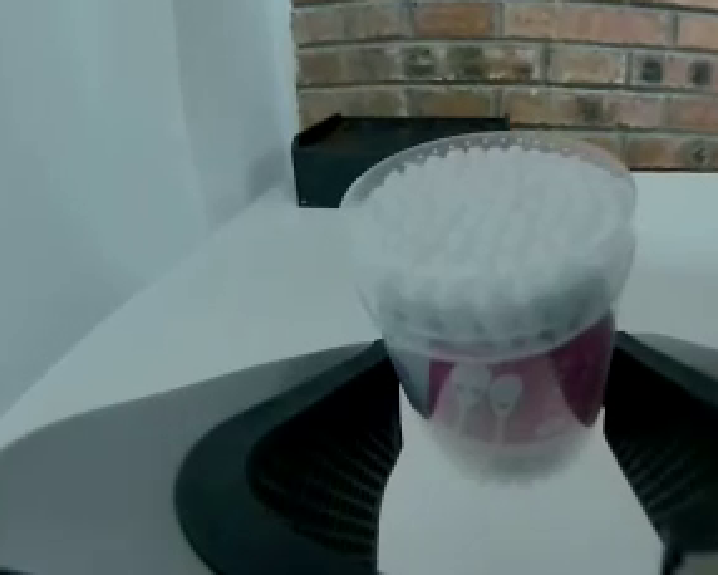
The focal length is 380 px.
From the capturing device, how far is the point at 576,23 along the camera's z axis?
33.7cm

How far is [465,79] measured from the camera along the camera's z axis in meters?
0.43

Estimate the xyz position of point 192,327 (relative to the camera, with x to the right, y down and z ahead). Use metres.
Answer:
(-0.123, 0.033, 0.299)

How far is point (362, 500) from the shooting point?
91mm

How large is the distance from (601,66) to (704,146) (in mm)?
207

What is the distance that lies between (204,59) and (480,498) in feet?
1.49

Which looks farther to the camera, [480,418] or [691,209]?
[691,209]

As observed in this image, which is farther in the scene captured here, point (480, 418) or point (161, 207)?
point (161, 207)

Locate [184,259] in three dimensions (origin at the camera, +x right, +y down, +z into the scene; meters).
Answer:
(-0.169, -0.020, 0.383)

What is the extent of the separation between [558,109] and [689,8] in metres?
0.24

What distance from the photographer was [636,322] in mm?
222

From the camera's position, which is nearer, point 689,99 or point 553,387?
point 553,387

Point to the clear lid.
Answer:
(498, 166)

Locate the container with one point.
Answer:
[493,267]

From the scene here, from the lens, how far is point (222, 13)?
371mm

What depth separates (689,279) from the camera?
236 millimetres

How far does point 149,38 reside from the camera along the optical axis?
1.104 feet

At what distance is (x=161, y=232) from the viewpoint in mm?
465

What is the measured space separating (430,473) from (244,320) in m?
0.17
